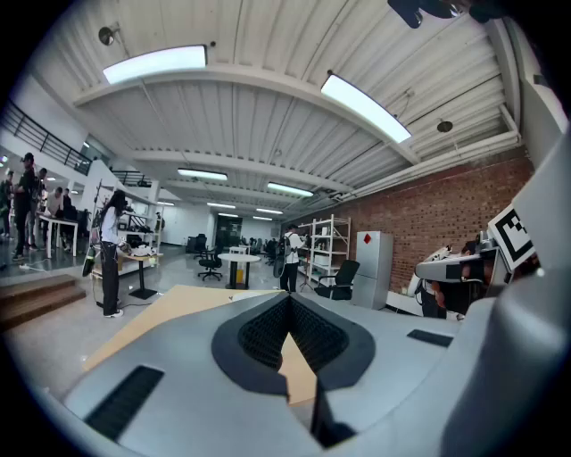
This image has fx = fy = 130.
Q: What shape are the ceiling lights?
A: They are long, narrow rectangles.
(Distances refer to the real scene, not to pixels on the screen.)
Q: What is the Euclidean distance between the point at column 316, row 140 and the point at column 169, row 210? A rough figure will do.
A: 6.2m
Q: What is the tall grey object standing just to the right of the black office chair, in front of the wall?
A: A cabinet or refrigerator
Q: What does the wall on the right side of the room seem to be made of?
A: Reddish-brown brick
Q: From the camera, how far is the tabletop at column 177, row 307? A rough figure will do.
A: 0.6m
